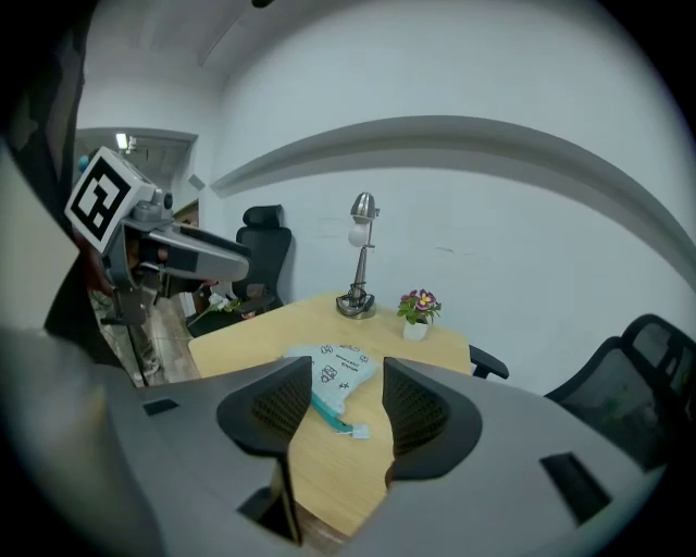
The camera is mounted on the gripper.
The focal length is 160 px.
Q: At what distance from the camera does the pouch at (330, 374) appear?
A: 25.9 cm
Q: distance camera the spot at pixel (461, 201)
A: 56.6 cm
Q: What's the 3D distance the spot at pixel (377, 358) to the pouch at (330, 374)?
A: 16.6 cm
Q: Quick one: the spot at pixel (270, 214) or the spot at pixel (389, 331), which is farther out from the camera?
A: the spot at pixel (270, 214)
Q: In three-dimensional space, how far apart are the spot at pixel (270, 214) and the spot at pixel (461, 201)?
A: 111.7 cm
Q: Is the spot at pixel (215, 212) farther from the camera than the spot at pixel (362, 260), or is it the other way around?
A: the spot at pixel (215, 212)
Q: Along the viewing direction, how far away is the spot at pixel (377, 358)?
A: 38.1 cm
